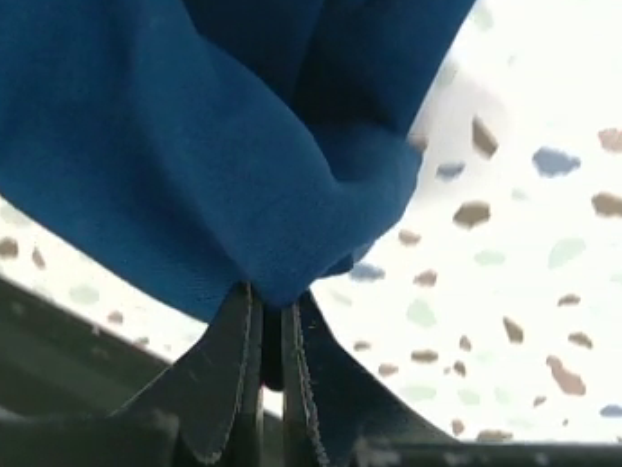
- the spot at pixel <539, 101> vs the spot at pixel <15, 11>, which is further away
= spot at pixel <539, 101>
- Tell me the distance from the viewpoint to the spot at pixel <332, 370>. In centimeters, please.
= 9.3
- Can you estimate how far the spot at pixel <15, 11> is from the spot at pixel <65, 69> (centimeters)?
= 1.8
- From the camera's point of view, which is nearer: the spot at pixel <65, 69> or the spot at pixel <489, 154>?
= spot at pixel <65, 69>
